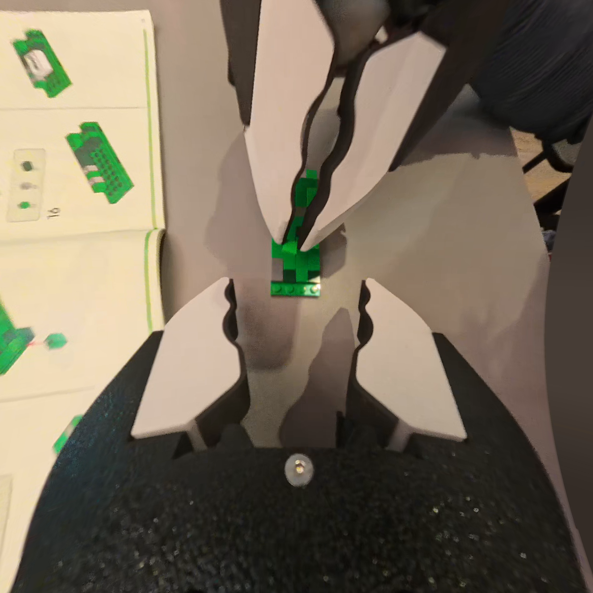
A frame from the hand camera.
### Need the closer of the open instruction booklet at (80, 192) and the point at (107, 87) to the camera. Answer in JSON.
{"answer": "open instruction booklet at (80, 192)"}

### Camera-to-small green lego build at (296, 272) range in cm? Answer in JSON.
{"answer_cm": 16.1}

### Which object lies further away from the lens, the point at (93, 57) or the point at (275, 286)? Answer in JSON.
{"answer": "point at (93, 57)"}

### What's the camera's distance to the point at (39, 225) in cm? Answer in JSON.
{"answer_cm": 15.2}

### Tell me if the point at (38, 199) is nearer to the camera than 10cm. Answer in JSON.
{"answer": false}

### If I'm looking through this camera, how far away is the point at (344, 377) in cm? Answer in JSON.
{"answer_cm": 15.2}

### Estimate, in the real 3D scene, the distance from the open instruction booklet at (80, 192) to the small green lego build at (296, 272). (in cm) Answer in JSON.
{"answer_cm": 15.0}

